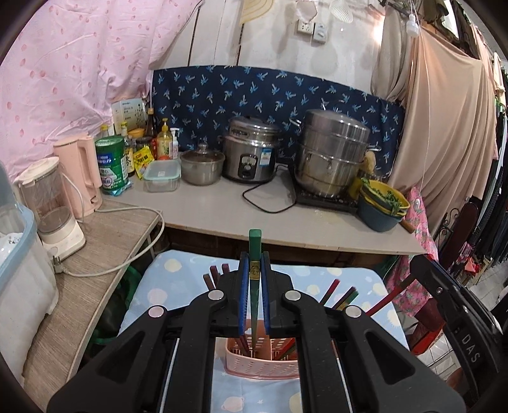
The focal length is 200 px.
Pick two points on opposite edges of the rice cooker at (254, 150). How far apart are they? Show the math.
Physical size ≈ 22.2 cm
Opposite edges: (223, 145), (275, 154)
Size in the image = √((275 - 223)² + (154 - 145)²) = 53 px
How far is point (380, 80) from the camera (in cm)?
79.8
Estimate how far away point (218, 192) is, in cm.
74.7
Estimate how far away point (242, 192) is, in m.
0.774
